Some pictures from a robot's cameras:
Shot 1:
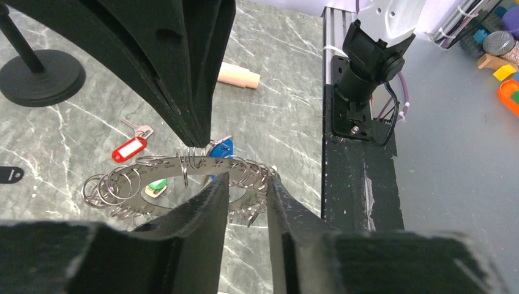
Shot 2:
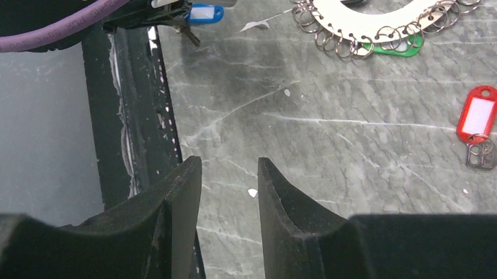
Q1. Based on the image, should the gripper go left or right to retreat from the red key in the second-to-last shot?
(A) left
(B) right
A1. B

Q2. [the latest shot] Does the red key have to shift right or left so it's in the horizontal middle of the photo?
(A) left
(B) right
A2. A

